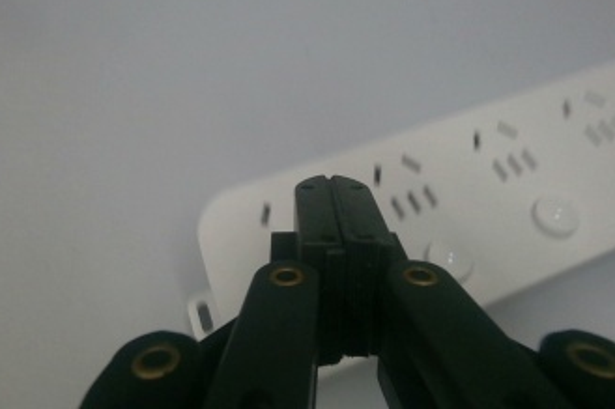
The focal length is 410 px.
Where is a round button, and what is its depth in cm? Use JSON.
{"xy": [554, 213], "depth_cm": 13.7}
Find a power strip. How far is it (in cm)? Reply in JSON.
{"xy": [524, 185], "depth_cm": 14.3}
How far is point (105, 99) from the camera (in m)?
0.203
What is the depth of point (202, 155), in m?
0.187
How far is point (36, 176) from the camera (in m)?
0.181
